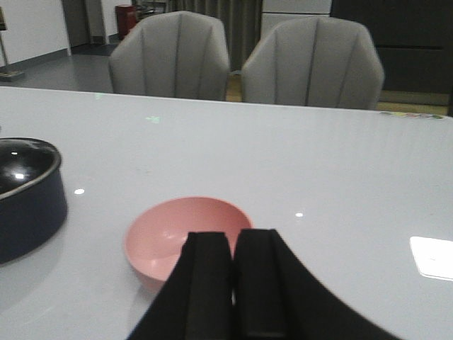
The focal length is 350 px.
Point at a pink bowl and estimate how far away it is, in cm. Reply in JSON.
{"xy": [156, 236], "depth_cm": 40.4}
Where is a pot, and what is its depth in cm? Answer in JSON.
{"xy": [33, 207], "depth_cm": 39.9}
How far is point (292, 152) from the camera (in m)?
0.66
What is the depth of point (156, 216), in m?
0.41
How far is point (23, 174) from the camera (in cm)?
41.9
